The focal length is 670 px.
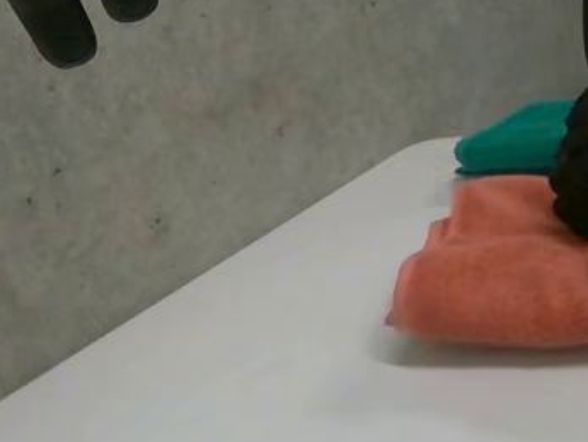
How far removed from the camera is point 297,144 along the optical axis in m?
0.849

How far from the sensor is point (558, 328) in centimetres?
38.9

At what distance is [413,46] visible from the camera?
99.4 centimetres

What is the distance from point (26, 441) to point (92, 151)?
0.281m

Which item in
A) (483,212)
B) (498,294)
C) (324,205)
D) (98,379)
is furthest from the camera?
(324,205)

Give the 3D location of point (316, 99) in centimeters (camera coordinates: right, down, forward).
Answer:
(3.0, -15.8, 86.9)

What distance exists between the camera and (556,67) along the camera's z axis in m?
1.285

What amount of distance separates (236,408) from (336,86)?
0.535 metres

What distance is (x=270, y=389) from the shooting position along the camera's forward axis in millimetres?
472

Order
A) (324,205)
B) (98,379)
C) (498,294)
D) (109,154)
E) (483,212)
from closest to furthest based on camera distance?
1. (498,294)
2. (483,212)
3. (98,379)
4. (109,154)
5. (324,205)

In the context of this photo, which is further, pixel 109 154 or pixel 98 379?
pixel 109 154

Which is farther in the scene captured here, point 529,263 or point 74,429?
point 74,429

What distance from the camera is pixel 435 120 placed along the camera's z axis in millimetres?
1034

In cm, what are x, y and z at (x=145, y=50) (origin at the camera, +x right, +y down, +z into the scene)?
(-15.5, -17.9, 70.8)

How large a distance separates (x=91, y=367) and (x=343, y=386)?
0.913 ft

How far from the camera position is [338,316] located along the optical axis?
21.42 inches

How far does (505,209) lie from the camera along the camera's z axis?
492mm

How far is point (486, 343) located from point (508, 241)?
0.069 metres

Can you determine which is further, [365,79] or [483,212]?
[365,79]

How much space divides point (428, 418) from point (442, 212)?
0.328 m

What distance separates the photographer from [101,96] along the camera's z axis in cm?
67.9

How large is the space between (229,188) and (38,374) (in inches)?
11.18

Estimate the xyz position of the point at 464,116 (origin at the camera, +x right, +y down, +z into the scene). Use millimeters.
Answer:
(281, -171, 1086)
